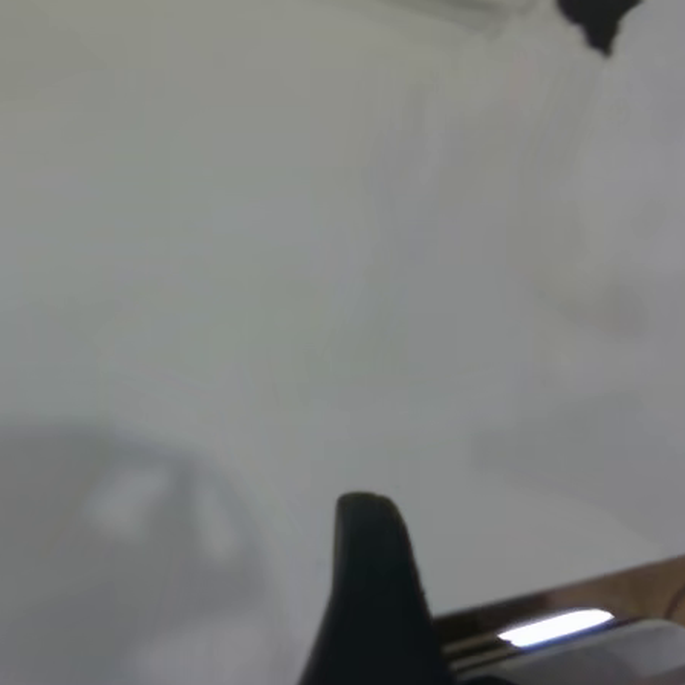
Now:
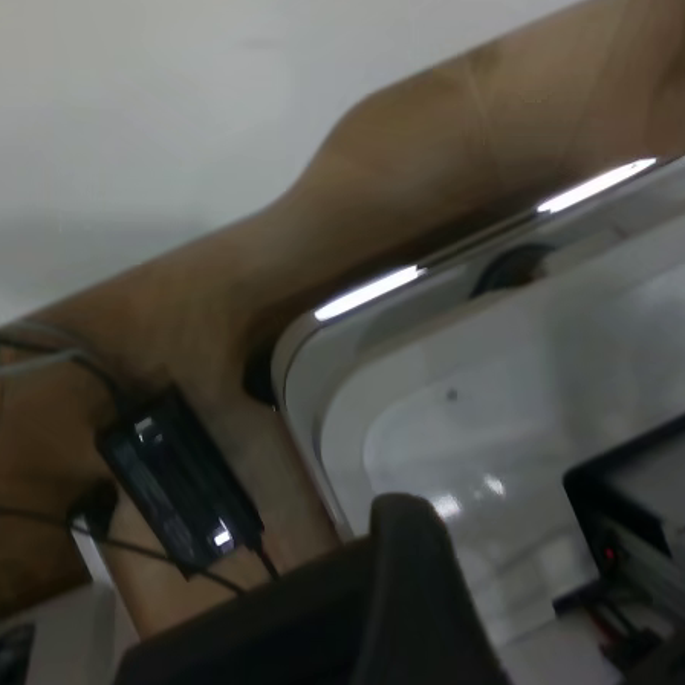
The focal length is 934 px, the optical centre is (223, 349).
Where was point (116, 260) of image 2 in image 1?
out of view
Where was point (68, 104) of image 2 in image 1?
[158, 570]
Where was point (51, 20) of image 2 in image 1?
[161, 500]
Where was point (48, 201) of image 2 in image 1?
[119, 651]
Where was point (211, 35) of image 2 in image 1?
[290, 537]
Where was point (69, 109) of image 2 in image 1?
[158, 574]
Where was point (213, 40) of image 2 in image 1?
[291, 541]
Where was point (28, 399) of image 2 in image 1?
out of view
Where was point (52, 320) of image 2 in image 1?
out of view
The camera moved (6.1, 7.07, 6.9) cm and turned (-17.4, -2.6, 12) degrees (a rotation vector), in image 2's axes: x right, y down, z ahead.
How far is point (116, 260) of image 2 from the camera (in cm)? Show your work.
Same point in image 1: out of view, so can't triangulate
Depth by eye ≈ 39.8 cm
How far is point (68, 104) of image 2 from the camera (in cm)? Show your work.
Same point in image 1: (158, 570)
Lens distortion: small
Corrected for the turn = (158, 570) rotated by (17.4, 2.6, -12) degrees = (218, 288)
Shift in y = 288 - 104 = 184 px
Pixels from centre = 288 - 349 = -61 px
Depth = (focal length × move down - pixels from centre × move ahead) / shift = (934 × 7.07 - (-61) × 6.9) / 184 = (6603.38 - (-420.9)) / 184 = 7024.28 / 184 = 38.2 cm
